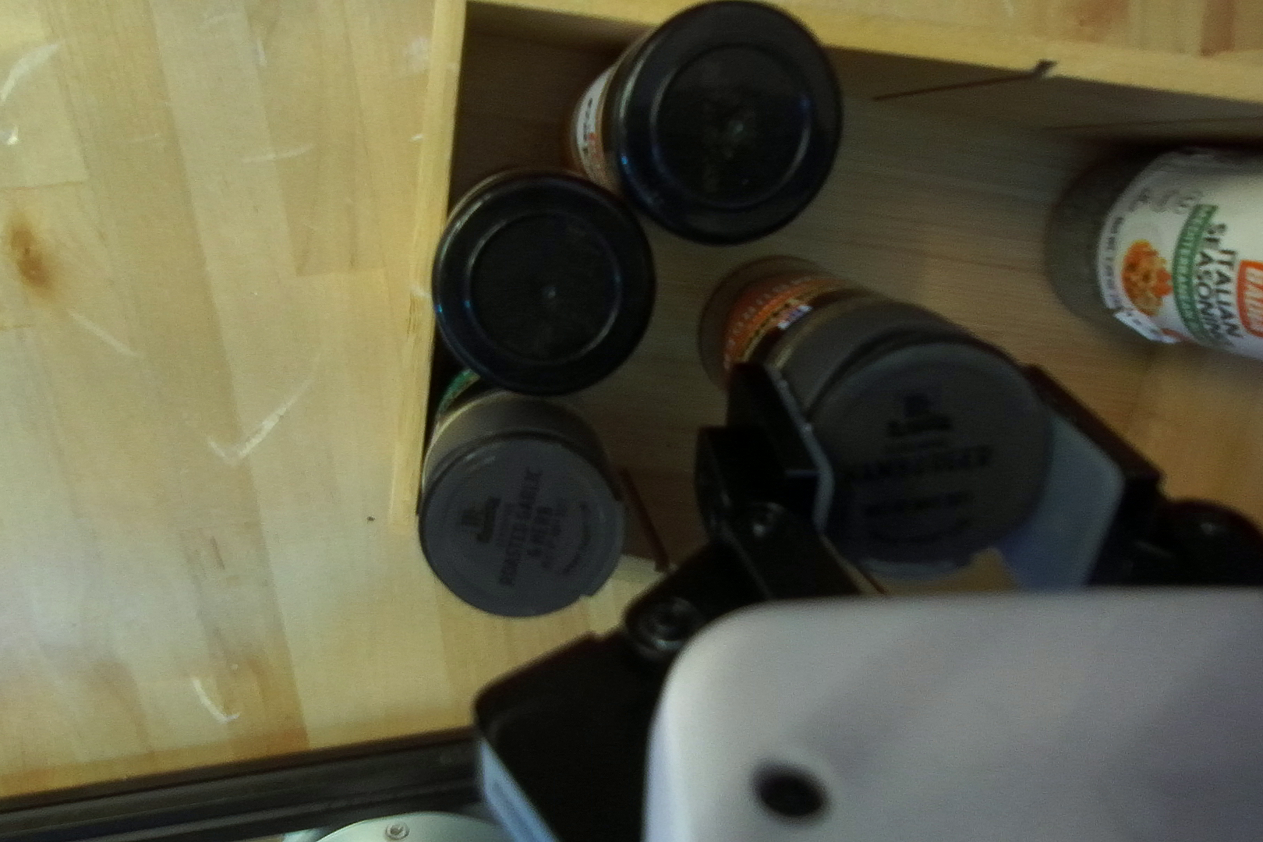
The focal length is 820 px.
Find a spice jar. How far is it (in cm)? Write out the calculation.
Location: (705, 118)
Edges: (624, 53), (822, 184)
Apparent size = sqrt((822 - 624)**2 + (184 - 53)**2) = 237 px
Actual size ~ 4.5 cm
Depth = focal length * actual size / apparent size = 820 * 4.5 / 237 = 15.6 cm
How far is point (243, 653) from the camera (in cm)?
30.5
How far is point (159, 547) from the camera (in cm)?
29.0
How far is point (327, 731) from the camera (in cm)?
31.9
